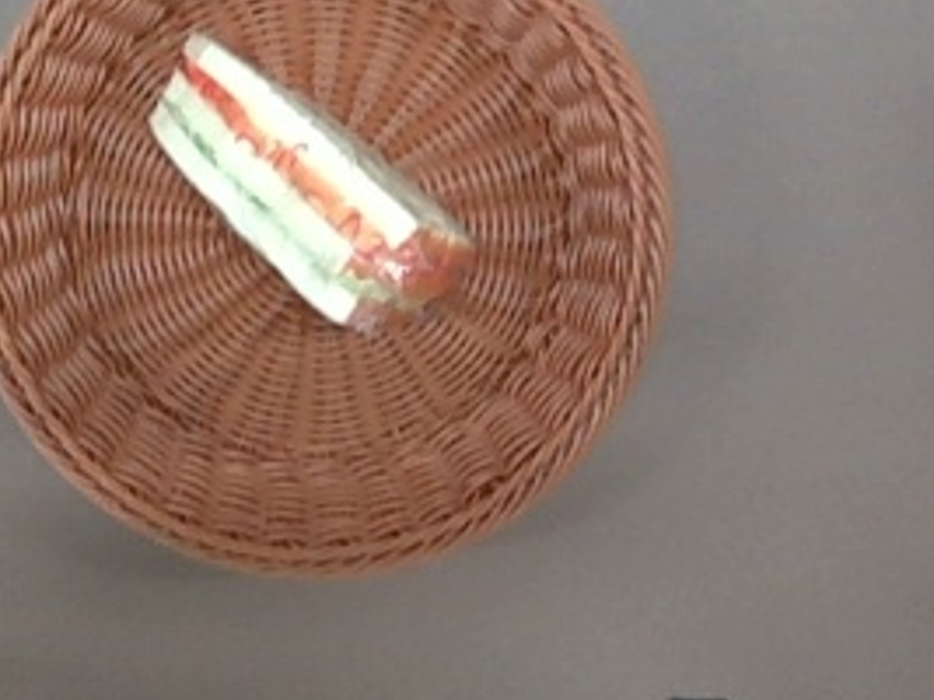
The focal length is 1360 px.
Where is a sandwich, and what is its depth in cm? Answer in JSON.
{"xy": [299, 180], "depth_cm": 50.7}
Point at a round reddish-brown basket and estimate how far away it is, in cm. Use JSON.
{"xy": [64, 341], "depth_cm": 58.9}
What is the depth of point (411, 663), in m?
0.650
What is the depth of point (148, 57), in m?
0.587
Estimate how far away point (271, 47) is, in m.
0.587
